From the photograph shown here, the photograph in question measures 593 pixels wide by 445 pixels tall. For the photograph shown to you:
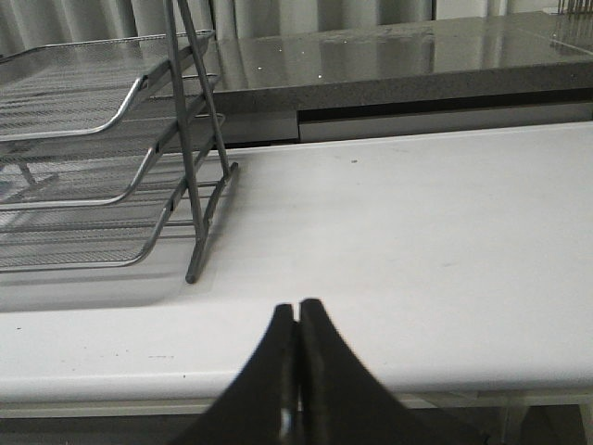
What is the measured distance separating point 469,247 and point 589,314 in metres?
0.118

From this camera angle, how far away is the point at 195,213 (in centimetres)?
47.3

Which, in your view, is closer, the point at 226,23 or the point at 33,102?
the point at 33,102

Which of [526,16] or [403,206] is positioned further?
[526,16]

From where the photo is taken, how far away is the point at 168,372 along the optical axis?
1.148 feet

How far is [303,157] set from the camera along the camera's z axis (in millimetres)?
693

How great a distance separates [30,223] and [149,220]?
15.2cm

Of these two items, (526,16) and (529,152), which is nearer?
(529,152)

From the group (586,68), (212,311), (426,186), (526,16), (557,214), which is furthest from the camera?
(526,16)

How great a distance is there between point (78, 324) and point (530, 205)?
0.478 meters

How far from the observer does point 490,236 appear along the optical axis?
0.465m

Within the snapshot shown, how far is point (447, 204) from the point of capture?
0.530 metres

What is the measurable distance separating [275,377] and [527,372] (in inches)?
12.04

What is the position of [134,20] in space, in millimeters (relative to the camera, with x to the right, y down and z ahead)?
(-399, -480, 1157)

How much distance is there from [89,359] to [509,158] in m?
0.556

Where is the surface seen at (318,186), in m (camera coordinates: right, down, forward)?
(0.033, -0.033, 0.604)

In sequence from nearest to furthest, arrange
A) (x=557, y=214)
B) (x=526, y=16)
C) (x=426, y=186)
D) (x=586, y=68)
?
(x=557, y=214) → (x=426, y=186) → (x=586, y=68) → (x=526, y=16)

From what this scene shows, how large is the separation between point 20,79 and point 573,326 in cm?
65.7

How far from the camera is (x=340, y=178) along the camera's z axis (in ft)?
2.032

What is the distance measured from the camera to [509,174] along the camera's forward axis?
58.0 cm

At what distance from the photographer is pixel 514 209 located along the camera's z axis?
0.508m

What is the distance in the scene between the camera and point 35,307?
17.07 inches

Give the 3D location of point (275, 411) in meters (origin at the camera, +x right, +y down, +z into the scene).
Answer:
(-0.003, 0.030, 0.068)
